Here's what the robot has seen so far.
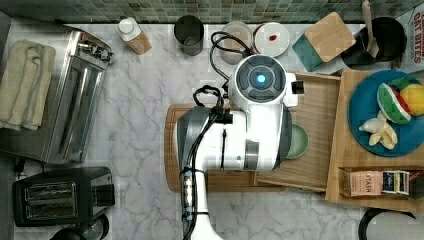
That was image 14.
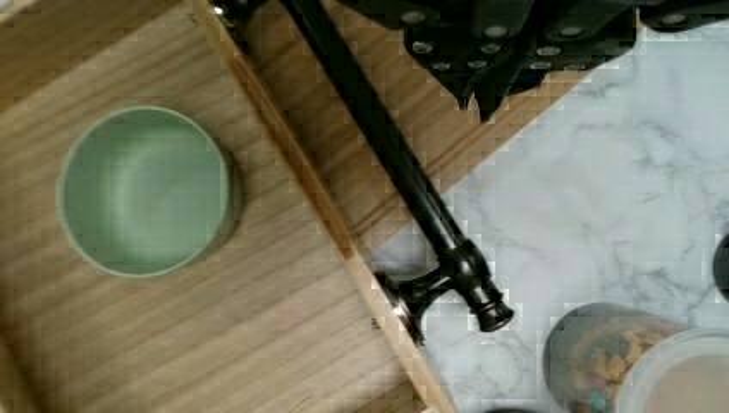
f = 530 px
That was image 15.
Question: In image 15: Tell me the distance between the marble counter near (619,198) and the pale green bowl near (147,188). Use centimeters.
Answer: 36.1 cm

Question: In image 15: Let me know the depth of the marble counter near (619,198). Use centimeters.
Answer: Roughly 41.8 cm from the viewpoint.

